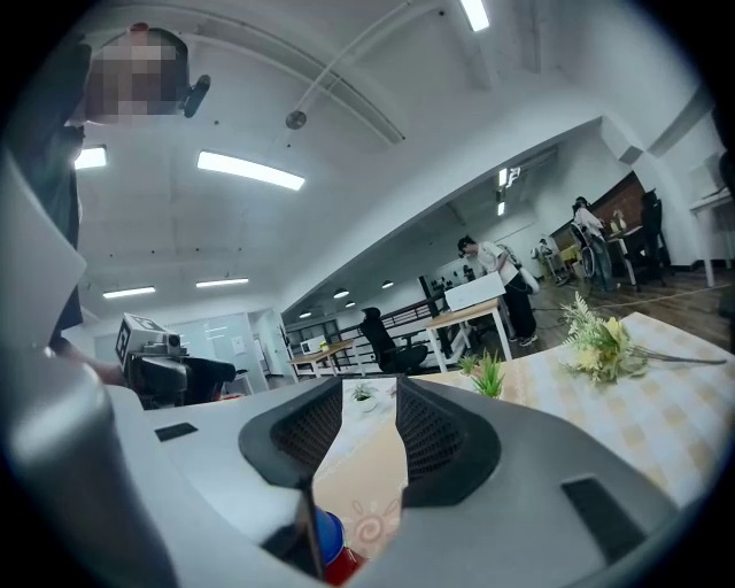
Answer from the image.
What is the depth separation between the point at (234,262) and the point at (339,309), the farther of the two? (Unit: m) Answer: 1.76 metres.
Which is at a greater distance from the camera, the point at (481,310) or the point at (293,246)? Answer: The point at (293,246).
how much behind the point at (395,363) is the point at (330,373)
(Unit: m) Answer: 2.21 metres.
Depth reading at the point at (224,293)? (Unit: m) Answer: 4.14 metres.
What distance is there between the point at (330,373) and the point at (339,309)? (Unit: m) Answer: 2.39 metres.
